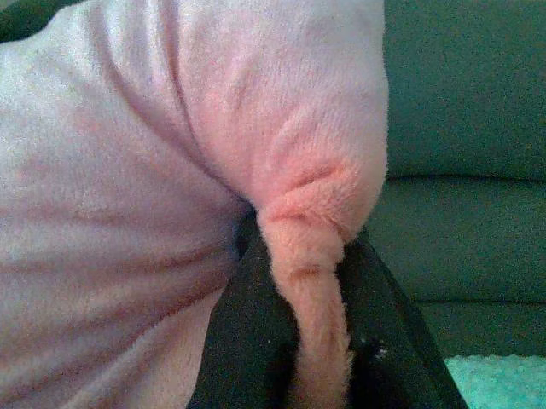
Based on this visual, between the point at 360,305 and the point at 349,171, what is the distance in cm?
2.4

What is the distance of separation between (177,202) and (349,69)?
0.055m

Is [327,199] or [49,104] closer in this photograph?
[327,199]

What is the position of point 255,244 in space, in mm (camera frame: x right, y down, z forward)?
(-4, 9, 74)

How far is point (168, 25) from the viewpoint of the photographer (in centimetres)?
9.1

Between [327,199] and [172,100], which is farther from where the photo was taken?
[172,100]

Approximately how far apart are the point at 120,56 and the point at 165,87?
17 millimetres

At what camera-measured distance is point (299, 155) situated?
0.071 m

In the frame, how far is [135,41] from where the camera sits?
93 millimetres

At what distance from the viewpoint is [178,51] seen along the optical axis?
3.54 inches

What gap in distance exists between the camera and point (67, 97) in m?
0.090

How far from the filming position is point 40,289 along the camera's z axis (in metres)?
0.077

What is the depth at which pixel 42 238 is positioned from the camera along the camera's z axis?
0.261ft

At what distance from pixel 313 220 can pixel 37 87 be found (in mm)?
86

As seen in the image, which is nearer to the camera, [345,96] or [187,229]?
[345,96]

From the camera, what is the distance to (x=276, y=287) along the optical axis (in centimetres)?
6.2

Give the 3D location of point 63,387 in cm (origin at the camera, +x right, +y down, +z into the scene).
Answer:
(-4.7, 4.2, 7.7)

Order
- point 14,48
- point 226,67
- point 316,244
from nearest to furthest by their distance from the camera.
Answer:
point 316,244
point 226,67
point 14,48

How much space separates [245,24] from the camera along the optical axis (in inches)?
3.17

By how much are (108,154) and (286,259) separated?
0.183 feet

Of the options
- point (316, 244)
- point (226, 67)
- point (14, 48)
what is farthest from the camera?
point (14, 48)

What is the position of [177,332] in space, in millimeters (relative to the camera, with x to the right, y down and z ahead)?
(-25, 34, 89)

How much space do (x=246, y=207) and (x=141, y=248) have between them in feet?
0.104
